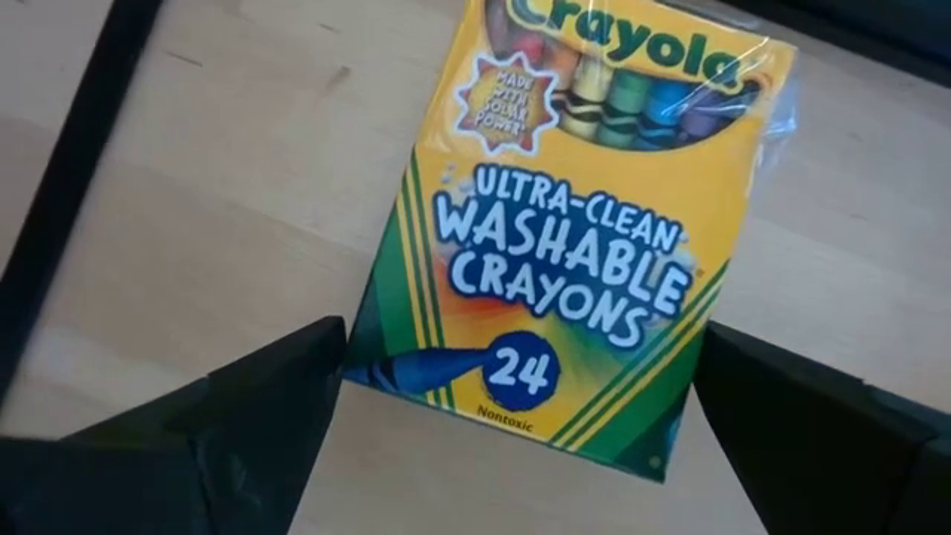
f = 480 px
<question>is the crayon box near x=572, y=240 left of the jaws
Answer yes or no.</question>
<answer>No.</answer>
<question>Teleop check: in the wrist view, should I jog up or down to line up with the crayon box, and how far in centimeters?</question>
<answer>2.6 cm up.</answer>
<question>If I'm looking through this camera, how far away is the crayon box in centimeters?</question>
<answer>9.9 cm.</answer>
